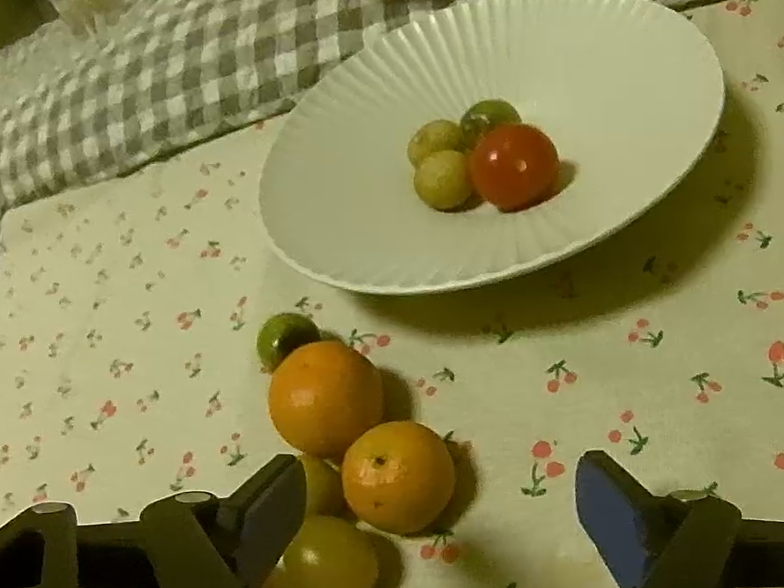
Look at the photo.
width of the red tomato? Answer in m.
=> 0.036
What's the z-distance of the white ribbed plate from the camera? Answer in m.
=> 0.287
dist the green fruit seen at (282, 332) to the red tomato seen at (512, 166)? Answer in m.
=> 0.110
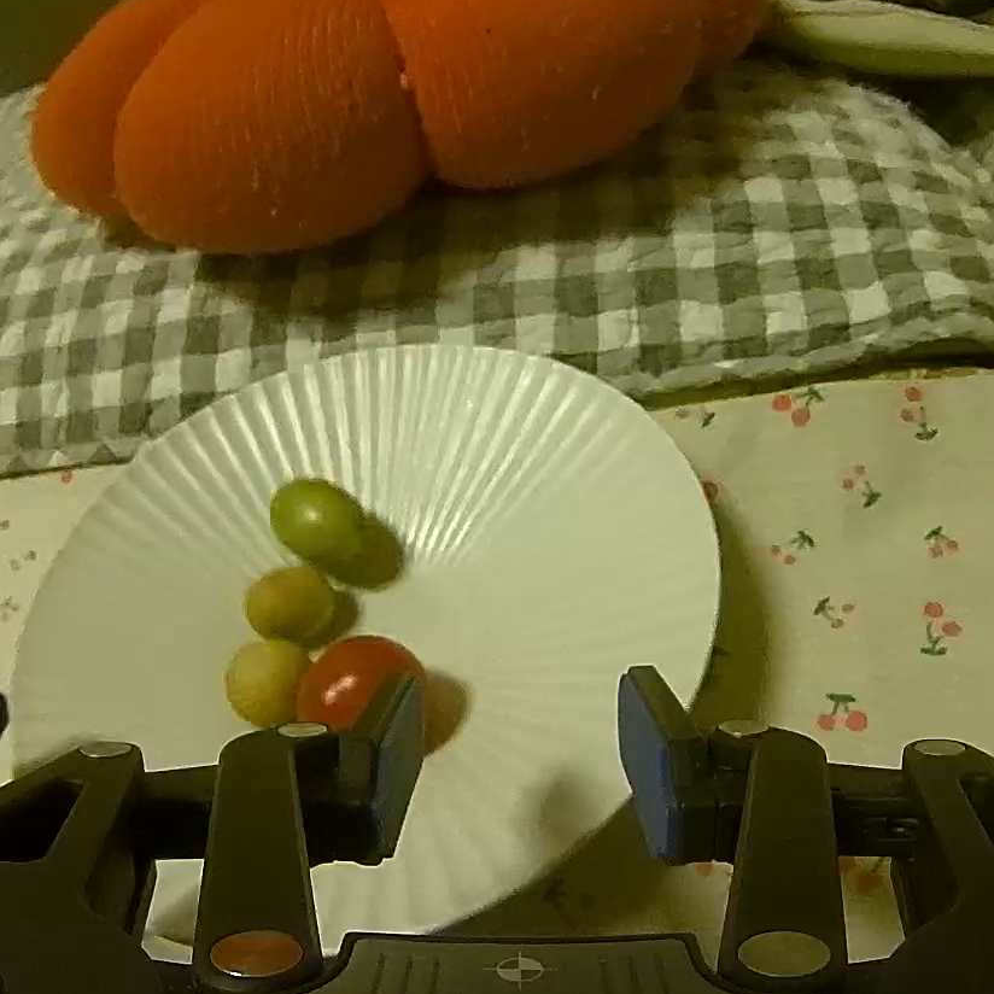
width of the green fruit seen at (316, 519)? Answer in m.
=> 0.033
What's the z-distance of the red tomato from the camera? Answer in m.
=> 0.225
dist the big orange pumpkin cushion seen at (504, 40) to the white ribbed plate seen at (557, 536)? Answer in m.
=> 0.170
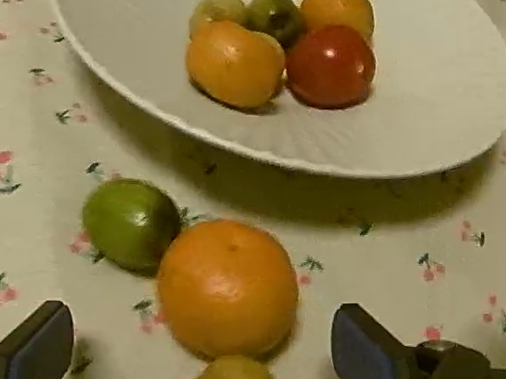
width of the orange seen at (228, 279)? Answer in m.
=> 0.040
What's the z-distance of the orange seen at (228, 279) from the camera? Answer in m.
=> 0.171
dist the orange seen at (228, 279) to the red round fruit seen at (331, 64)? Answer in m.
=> 0.117
